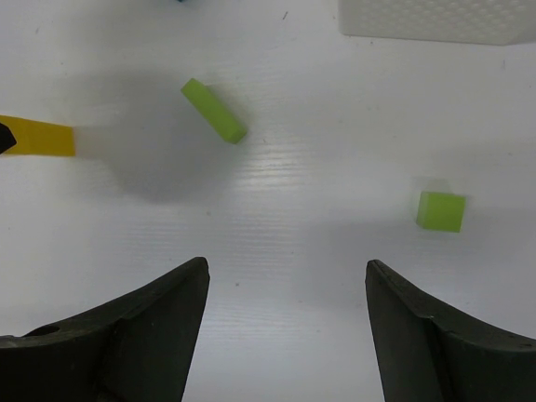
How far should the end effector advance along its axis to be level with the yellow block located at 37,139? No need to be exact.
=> 13 centimeters
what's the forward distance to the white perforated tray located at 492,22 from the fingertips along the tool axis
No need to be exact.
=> 15 centimeters
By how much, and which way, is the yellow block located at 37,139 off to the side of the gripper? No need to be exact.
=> Left by 19 centimeters
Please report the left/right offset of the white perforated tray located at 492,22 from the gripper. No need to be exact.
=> Right by 12 centimeters
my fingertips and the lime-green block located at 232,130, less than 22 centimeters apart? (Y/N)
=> Y
